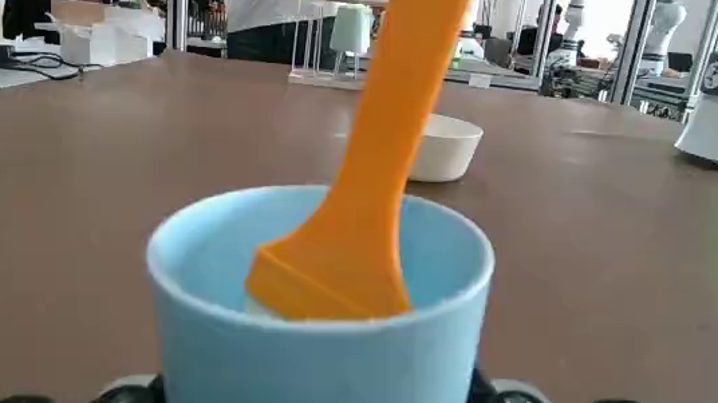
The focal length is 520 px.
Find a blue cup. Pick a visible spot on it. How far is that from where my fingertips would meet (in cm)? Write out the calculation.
Where the fingertips would meet: at (331, 340), depth ≈ 15.6 cm
Blue cup: at (277, 402), depth ≈ 7.8 cm
Forward = object depth - fingertip depth = 7.8 - 15.6 = -7.8 cm
Right of the fingertips ≈ -0.4 cm
Down from the fingertips ≈ -1.6 cm
Total distance = √(forward² + right² + down²) = √((-7.8)² + (-0.4)² + (-1.6)²) = 8.0 cm
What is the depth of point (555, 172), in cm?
56.9
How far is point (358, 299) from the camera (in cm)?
10.7
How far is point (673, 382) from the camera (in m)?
0.223
